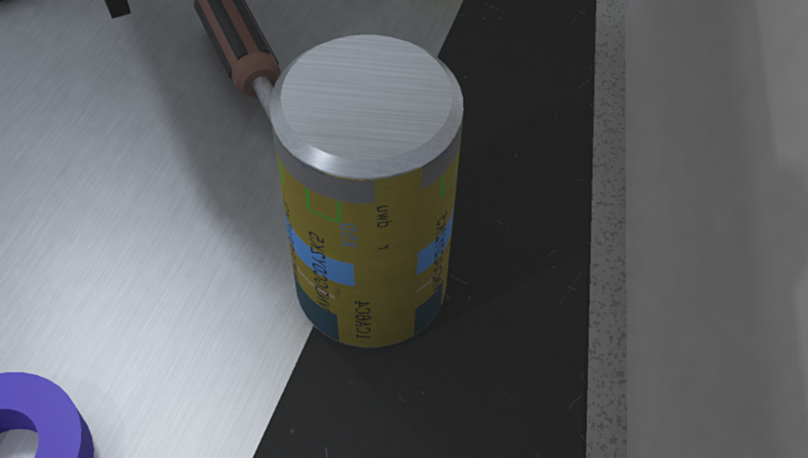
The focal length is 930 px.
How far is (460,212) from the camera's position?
1.436 ft

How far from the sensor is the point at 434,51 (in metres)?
0.500

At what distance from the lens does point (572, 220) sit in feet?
1.430

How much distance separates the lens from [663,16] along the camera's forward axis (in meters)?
1.364

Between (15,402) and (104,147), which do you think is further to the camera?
(104,147)

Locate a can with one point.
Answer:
(368, 184)

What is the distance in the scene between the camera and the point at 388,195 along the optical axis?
12.05 inches

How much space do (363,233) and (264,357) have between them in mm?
98

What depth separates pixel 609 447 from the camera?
1254 millimetres

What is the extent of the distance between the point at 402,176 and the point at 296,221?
0.056m

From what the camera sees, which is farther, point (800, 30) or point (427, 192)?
point (800, 30)

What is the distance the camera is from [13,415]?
0.360 m

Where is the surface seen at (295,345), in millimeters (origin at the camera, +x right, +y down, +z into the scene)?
(-46, 50, 395)

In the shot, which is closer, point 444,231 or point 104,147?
point 444,231

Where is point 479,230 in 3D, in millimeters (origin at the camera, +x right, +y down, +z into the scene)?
(35, 1, 432)

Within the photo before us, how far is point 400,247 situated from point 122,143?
0.193 m

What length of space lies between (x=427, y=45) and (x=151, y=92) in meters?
0.148

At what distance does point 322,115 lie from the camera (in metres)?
0.307
